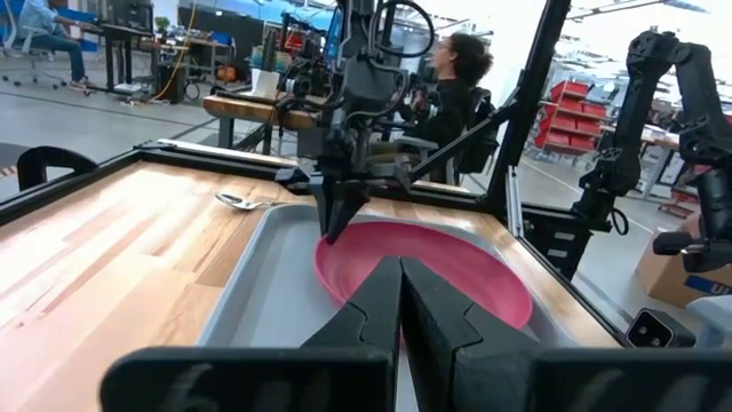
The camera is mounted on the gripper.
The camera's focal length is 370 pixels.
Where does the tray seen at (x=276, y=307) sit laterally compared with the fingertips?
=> 0.106 metres to the left.
